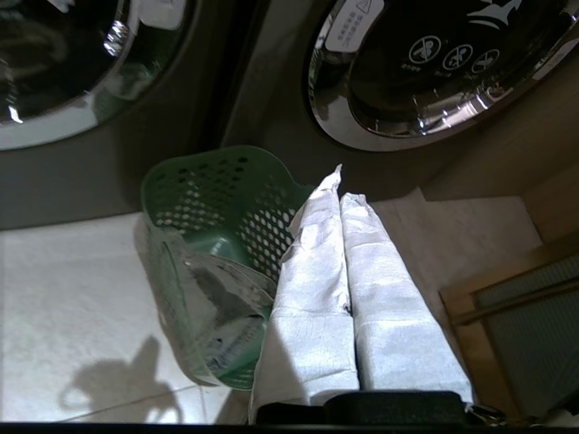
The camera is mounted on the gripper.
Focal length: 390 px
| distance between the basket located at column 205, row 193 and point column 307, row 38 | 377 mm |
| distance between point column 125, row 382 and the clothes located at column 217, row 301 | 239 mm |
| distance between point column 479, row 144 and point column 421, row 274 | 400 mm |
| distance between point column 202, row 299 and point column 38, row 211 | 357 mm |
